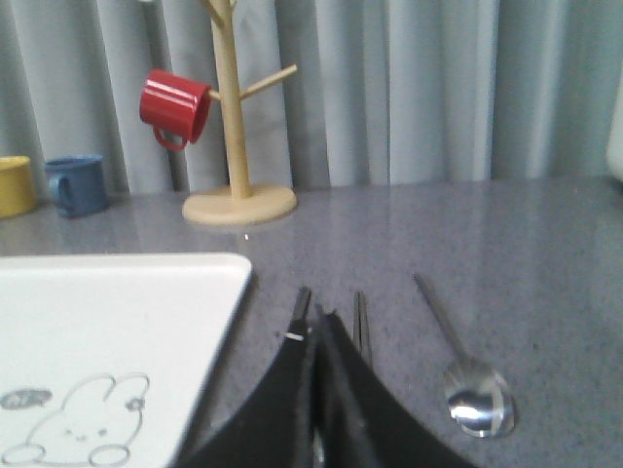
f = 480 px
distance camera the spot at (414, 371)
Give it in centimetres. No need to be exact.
30 cm

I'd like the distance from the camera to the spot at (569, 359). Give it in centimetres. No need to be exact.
30 cm

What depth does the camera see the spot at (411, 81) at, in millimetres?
652 mm

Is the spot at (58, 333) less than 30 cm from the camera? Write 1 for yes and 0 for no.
0

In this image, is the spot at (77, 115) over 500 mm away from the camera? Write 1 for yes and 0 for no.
1

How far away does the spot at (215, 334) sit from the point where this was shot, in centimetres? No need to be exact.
34 cm

